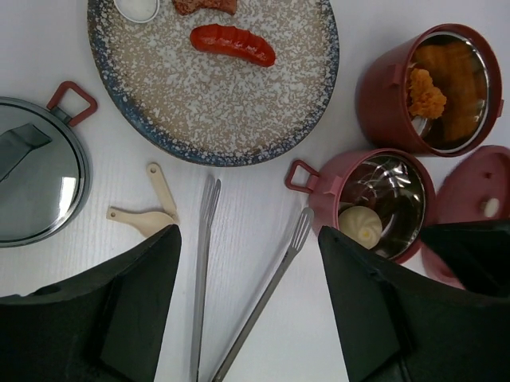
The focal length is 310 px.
Question: how far is the speckled plate located at (213, 109) away from the gripper tips
(Unit: cm) Reply in plain English.
Answer: About 23.4 cm from the speckled plate located at (213, 109).

Question: Compute the lateral displacement of the beige spoon-like utensil located at (149, 223) from the center of the fingertips. (Unit: cm) Reply in plain English.
Answer: Close to 11.6 cm to the left.

Question: Estimate how much forward motion is left before the fingertips draw level with the beige spoon-like utensil located at (149, 223). (Unit: cm) Reply in plain English.
Answer: 11.3 cm along the approach axis.

